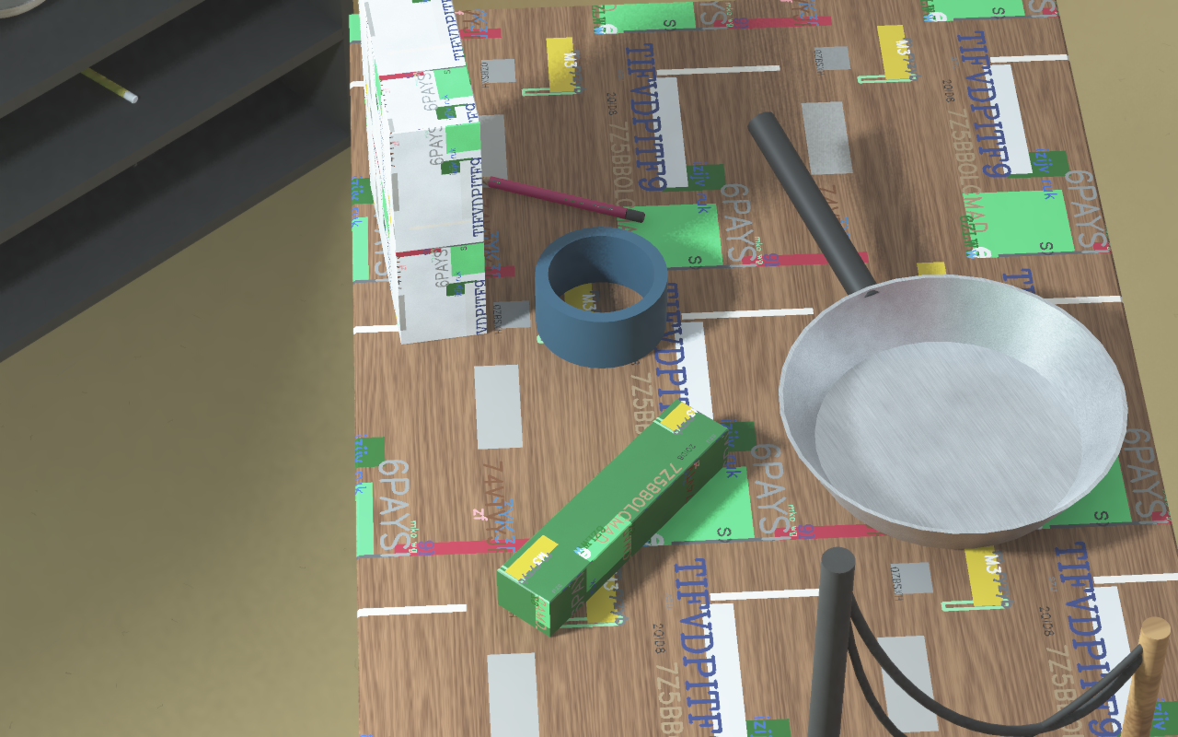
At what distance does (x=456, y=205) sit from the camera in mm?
2381

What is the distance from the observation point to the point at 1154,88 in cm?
399.9

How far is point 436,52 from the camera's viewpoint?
237.3cm

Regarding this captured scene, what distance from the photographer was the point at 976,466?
7.843 feet

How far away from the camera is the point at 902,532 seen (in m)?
2.323

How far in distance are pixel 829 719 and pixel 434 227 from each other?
24.87 inches

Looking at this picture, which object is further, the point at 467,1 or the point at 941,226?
the point at 467,1

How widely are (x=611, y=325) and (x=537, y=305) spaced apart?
66 mm

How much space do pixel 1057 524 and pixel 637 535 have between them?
290 millimetres

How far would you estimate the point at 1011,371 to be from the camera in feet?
8.040

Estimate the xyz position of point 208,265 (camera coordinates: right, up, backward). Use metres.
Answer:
(-0.419, 0.113, -3.806)

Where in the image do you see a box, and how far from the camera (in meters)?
(424, 166), 2.347 meters

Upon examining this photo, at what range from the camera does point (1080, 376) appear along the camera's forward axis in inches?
95.37

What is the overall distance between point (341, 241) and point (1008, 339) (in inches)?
58.76

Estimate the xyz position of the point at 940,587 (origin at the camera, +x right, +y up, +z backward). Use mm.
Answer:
(236, -147, -2323)

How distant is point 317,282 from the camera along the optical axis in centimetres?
378.9

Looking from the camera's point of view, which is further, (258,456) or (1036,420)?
(258,456)

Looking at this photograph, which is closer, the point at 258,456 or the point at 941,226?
the point at 941,226
